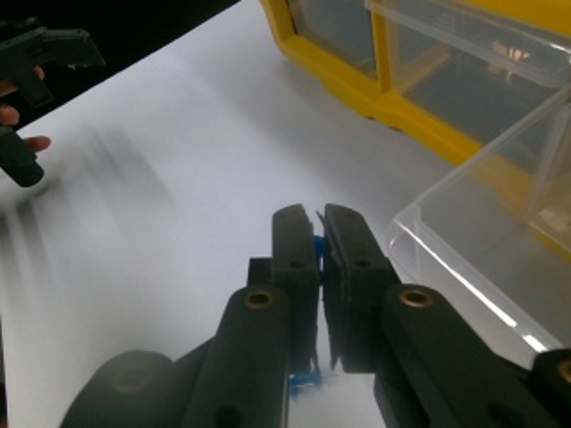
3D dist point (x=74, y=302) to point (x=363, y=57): 26.5 cm.
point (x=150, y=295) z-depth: 25.5 cm.
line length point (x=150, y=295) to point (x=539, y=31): 24.6 cm.
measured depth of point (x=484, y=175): 13.6 cm.
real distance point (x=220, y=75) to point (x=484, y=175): 30.1 cm.
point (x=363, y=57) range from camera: 27.0 cm.
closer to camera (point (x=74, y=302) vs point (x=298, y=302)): Point (x=298, y=302).
